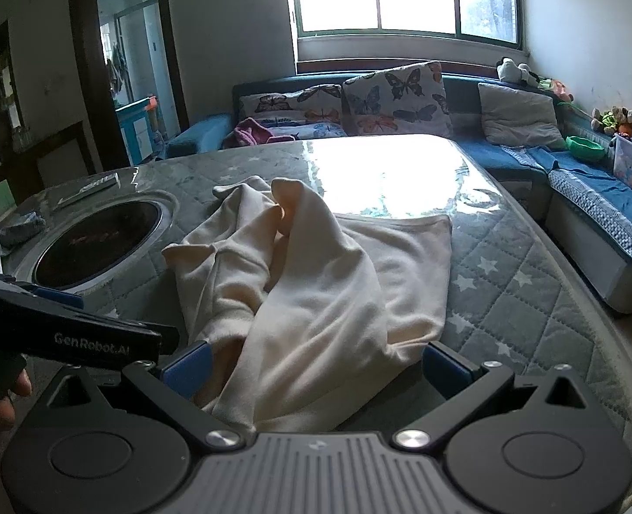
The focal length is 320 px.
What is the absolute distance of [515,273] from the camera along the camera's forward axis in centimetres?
25.7

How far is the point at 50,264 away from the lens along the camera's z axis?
1.152 ft

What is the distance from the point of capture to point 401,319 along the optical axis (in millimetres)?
205

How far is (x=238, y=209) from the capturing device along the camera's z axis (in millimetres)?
338

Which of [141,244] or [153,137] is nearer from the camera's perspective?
[141,244]

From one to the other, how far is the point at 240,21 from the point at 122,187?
1603 millimetres

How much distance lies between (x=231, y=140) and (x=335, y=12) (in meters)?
1.551

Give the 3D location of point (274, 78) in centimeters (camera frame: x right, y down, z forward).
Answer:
(-25.6, -109.1, 174.7)

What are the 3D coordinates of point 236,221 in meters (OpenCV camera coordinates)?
(-0.085, -0.038, 0.338)

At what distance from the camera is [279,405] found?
15.5cm

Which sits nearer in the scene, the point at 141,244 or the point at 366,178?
the point at 141,244

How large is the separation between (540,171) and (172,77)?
7.149 feet

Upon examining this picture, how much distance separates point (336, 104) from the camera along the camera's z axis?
1654 mm

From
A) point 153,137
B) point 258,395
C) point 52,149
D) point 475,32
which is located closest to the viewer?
point 258,395

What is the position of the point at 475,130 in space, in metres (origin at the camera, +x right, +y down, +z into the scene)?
(0.965, -0.780, 1.691)

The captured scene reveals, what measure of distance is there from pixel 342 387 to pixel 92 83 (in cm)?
255.9

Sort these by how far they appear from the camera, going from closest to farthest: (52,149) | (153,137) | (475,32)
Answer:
(52,149) → (475,32) → (153,137)

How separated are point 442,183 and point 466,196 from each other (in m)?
0.045

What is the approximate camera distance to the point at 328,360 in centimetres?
17.7

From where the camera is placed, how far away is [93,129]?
1828mm

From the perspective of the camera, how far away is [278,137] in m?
1.410

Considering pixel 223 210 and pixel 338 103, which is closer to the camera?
pixel 223 210

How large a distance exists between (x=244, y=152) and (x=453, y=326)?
0.517 meters
